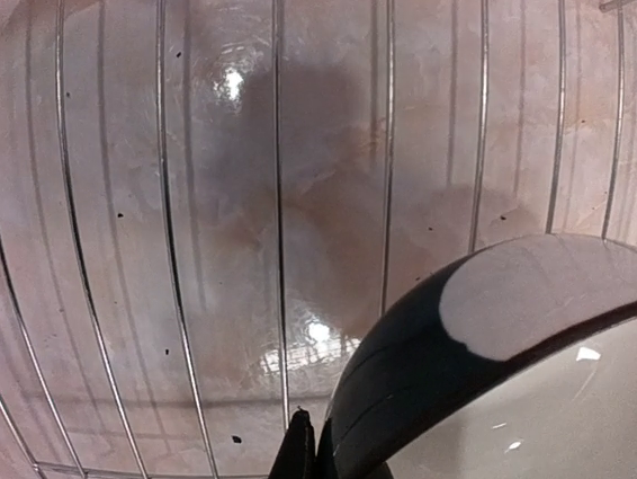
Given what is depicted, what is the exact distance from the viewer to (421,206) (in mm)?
139

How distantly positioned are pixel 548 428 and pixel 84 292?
6.90 inches

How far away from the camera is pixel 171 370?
149 mm

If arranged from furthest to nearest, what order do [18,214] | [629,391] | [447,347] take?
1. [18,214]
2. [629,391]
3. [447,347]

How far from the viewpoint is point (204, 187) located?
0.417ft

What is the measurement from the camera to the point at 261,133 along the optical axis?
124 mm

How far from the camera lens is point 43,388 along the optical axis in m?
0.145

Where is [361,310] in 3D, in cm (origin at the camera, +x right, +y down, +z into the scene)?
(1.6, 2.7, 15.0)

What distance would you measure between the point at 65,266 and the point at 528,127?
18.4 cm

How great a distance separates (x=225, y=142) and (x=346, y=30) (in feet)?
0.175

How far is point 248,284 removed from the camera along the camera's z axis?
0.461 feet

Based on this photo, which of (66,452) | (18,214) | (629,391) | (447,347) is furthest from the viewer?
(66,452)

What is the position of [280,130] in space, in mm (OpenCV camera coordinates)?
(-12, -35, 124)

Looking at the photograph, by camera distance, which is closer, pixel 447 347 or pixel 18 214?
pixel 447 347

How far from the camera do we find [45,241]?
0.409 feet

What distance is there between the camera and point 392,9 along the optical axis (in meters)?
0.115

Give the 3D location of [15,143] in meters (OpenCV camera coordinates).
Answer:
(-0.109, -0.033, 0.111)

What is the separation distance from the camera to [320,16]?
0.113 metres

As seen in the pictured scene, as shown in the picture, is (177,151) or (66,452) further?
(66,452)

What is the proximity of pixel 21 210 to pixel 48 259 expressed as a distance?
2.2 centimetres

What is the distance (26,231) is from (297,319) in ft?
0.362

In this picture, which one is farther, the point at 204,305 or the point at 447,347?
the point at 204,305

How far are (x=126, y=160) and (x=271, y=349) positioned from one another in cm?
8.8
